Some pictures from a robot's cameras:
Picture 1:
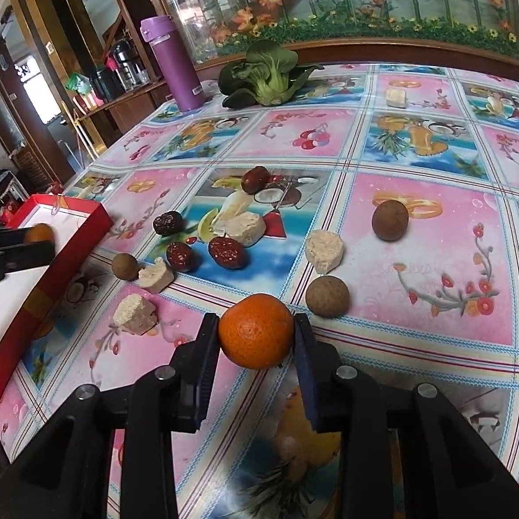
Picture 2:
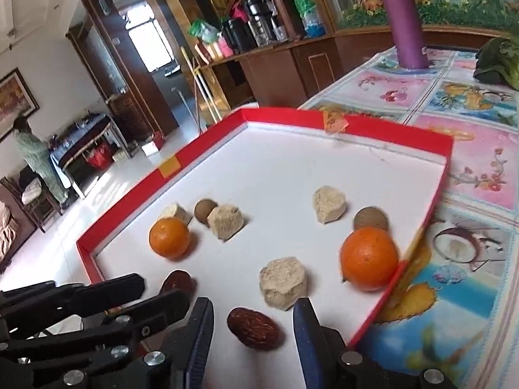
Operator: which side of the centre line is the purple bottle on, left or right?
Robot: right
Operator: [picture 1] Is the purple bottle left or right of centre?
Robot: left
